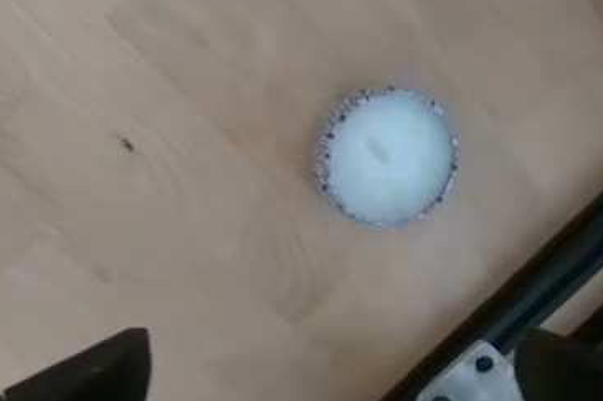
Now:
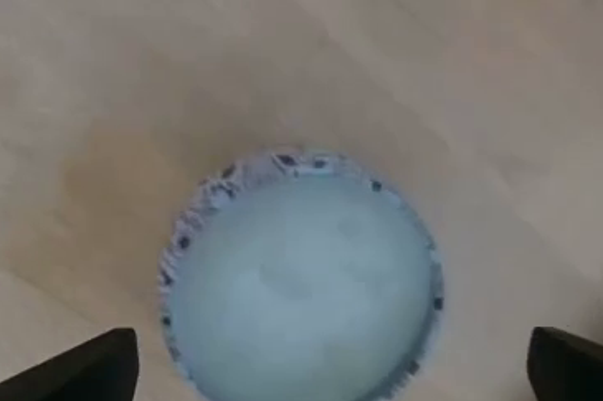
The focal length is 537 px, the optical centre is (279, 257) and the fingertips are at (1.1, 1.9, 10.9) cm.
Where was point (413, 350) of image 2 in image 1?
[440, 192]
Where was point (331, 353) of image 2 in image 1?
[399, 187]
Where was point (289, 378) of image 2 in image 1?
[378, 198]
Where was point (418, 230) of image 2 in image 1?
[449, 127]
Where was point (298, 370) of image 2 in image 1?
[382, 194]
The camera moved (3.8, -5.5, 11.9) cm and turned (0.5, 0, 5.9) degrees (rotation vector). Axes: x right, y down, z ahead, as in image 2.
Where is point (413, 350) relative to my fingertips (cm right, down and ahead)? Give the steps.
Match in image 1: (440, 192)
Lens distortion: small
With the camera's turn undone = (440, 192) rotated by (-0.5, 0, -5.9) degrees = (433, 181)
Disparity in y = 181 − 350 = -169 px
Pixels from centre = 181 − 257 = -76 px
Depth = (focal length × move down − pixels from centre × move ahead) ÷ disparity = (537 × (-5.5) − (-76) × 11.9) ÷ (-169) = (-2953.5 − (-904.4)) ÷ (-169) = -2049.1 ÷ (-169) = 12.1 cm
Right of the camera = (x − centre x) × depth ÷ focal length = (413 − 279) × 12.1 ÷ 537 = 3.0 cm
Down from the camera = (y − centre y) × depth ÷ focal length = (350 − 257) × 12.1 ÷ 537 = 2.1 cm
From the fingertips = (right, down, depth) − fingertips = (3.0, 2.1, 12.1) − (1.1, 1.9, 10.9) = (1.9, 0.2, 1.2) cm
Between the fingers? maybe
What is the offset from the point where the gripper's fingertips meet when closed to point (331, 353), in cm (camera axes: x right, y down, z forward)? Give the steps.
Match in image 1: (399, 187)
Lens distortion: small
With the camera's turn undone = (399, 187) rotated by (-0.5, 0, -5.9) degrees = (391, 180)
Disparity in y = 180 − 353 = -173 px
Pixels from centre = 180 − 257 = -77 px
Depth = (focal length × move down − pixels from centre × move ahead) ÷ disparity = (537 × (-5.5) − (-77) × 11.9) ÷ (-173) = (-2953.5 − (-916.3)) ÷ (-173) = -2037.2 ÷ (-173) = 11.8 cm
Right of the camera = (x − centre x) × depth ÷ focal length = (331 − 279) × 11.8 ÷ 537 = 1.1 cm
Down from the camera = (y − centre y) × depth ÷ focal length = (353 − 257) × 11.8 ÷ 537 = 2.1 cm
From the fingertips = (right, down, depth) − fingertips = (1.1, 2.1, 11.8) − (1.1, 1.9, 10.9) = (0.0, 0.2, 0.9) cm
Between the fingers? maybe
